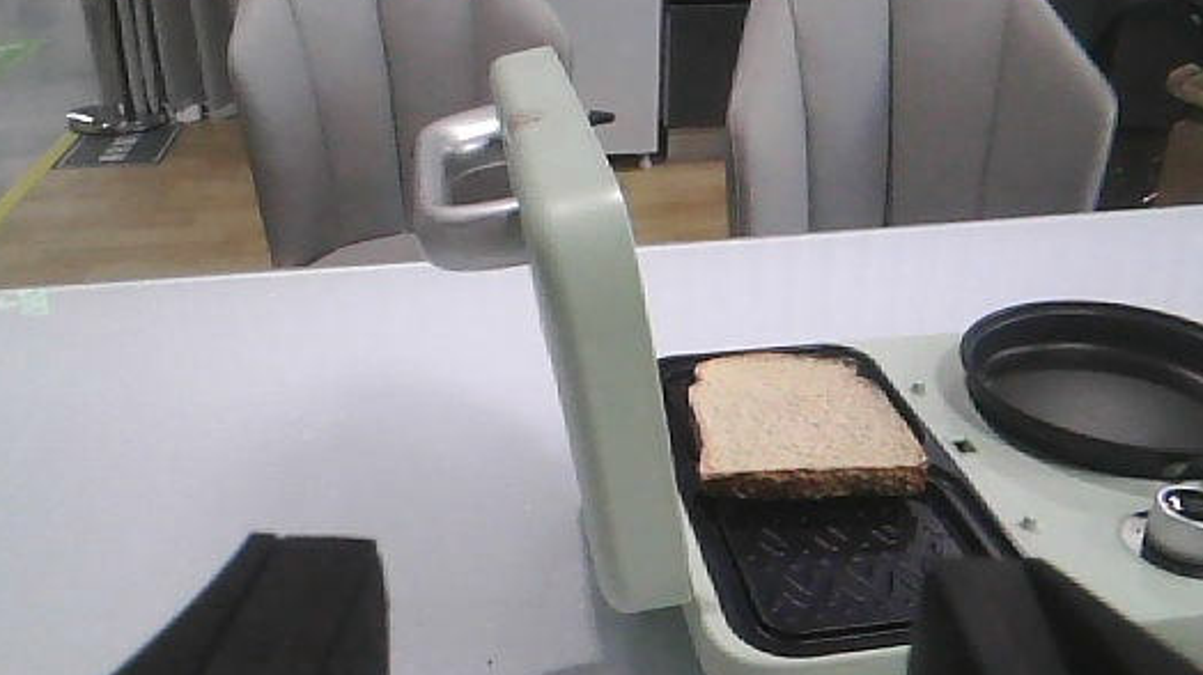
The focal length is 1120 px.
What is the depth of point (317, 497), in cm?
62.3
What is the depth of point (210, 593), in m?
0.098
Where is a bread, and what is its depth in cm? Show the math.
Location: (793, 423)
Endpoints: (696, 424), (907, 424)
Size in the image = 907 − 696 = 211 px
Real size ≈ 10.2 cm
Distance from the camera = focal length × real size / size in the image = 1120 × 10.2 / 211 = 54.1 cm
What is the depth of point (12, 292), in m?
0.850
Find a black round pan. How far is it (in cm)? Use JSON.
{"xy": [1114, 389], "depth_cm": 62.0}
